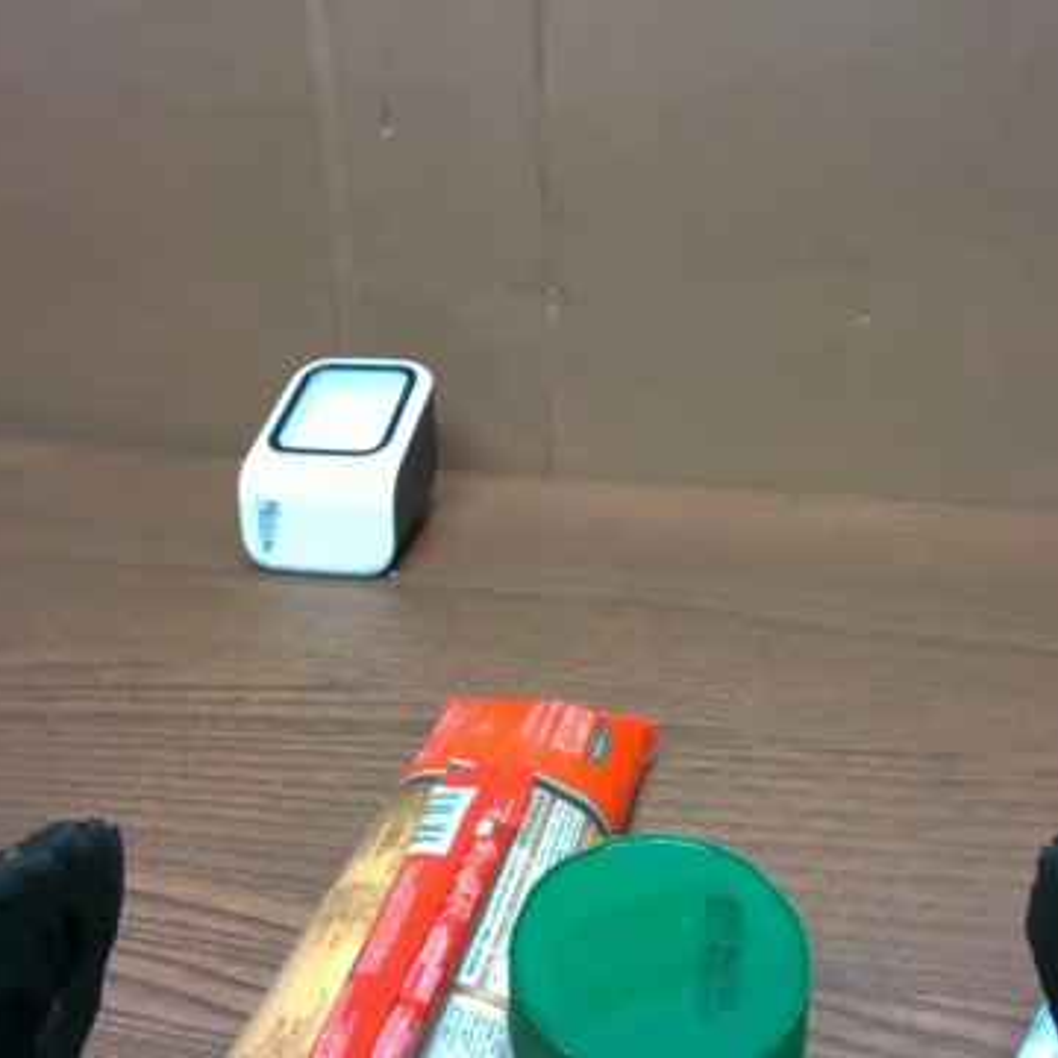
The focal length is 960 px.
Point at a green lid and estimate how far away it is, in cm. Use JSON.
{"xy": [656, 941], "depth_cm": 20.3}
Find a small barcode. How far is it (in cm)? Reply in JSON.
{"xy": [448, 806], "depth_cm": 30.0}
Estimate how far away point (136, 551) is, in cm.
56.0
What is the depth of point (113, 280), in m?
0.67
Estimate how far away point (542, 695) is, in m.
0.42
